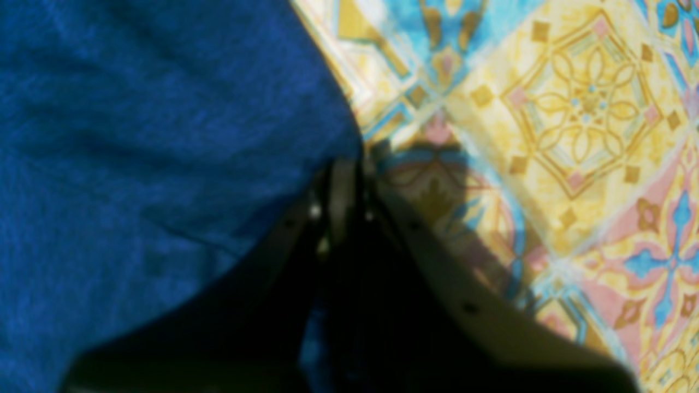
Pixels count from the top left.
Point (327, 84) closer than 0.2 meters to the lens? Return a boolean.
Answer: true
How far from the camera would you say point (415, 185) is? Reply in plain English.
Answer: 0.124 meters or so.
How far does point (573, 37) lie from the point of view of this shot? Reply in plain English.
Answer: 0.123 meters.
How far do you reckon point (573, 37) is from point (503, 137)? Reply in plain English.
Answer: Roughly 0.050 meters.
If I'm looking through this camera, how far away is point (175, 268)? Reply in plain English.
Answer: I'd say 0.108 meters.
